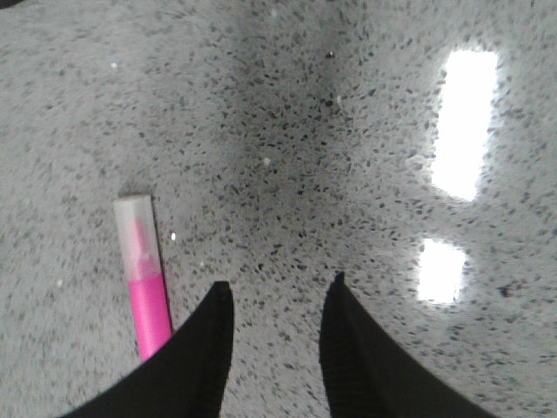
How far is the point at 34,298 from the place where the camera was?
0.711ft

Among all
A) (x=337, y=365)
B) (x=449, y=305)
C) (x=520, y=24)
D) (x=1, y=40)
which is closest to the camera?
(x=337, y=365)

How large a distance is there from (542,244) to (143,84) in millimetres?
168

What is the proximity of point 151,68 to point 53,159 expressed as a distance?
6.5 cm

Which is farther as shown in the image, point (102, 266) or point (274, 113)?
point (102, 266)

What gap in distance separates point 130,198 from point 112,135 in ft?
0.095

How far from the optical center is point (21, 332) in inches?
8.78

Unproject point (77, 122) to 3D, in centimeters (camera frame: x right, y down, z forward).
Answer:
(-9.0, -3.1, 19.2)

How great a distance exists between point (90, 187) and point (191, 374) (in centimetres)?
14.8

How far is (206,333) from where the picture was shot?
0.277 feet

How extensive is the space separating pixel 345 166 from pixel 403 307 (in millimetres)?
62

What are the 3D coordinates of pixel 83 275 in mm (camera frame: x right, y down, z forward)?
(-94, 40, 208)

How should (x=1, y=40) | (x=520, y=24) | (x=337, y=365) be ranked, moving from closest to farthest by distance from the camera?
(x=337, y=365)
(x=520, y=24)
(x=1, y=40)

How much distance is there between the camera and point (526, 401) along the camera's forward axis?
16.9 cm

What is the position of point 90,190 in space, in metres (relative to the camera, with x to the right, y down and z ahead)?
(-0.086, -0.001, 0.198)

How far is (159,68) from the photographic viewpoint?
0.588 ft

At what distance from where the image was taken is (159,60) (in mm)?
179

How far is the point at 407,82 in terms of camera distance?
0.523 feet

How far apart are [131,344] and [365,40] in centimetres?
17.3

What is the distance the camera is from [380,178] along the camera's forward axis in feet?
0.549

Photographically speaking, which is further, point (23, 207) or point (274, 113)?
point (23, 207)

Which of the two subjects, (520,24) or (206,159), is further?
(206,159)

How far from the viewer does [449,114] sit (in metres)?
0.157
